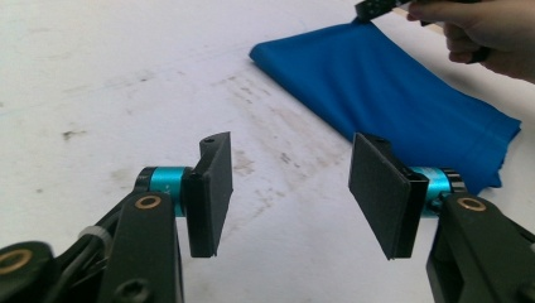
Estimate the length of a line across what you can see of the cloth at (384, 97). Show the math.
Real size ≈ 22.4 cm
Edge pixels: (292, 36), (497, 172)
Size in pixels = √((497 − 292)² + (172 − 36)²) = 246 px
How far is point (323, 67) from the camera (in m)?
0.283
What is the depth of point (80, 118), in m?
0.192
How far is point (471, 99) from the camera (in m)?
0.283
